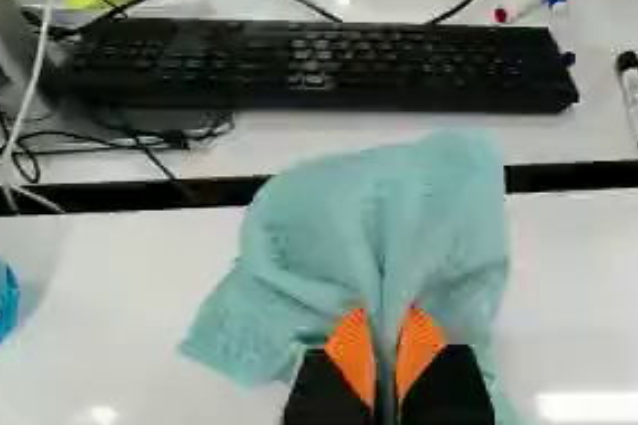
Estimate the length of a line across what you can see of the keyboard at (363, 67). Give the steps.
Physical size ≈ 43.0 cm
Edge pixels: (66, 61), (567, 72)
Apparent size = √((567 − 66)² + (72 − 61)²) = 501 px
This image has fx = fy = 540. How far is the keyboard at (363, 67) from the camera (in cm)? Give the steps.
Depth = focal length × physical size / apparent size = 540 × 43.0 / 501 = 46.3 cm
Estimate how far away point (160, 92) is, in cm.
44.4
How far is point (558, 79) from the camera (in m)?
0.458
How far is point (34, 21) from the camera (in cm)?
53.2
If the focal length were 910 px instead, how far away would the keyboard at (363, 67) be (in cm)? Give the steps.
Depth = focal length × physical size / apparent size = 910 × 43.0 / 501 = 78.1 cm
